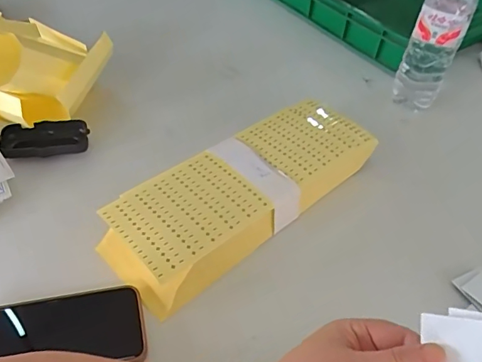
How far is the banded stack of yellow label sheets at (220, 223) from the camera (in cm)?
53.9
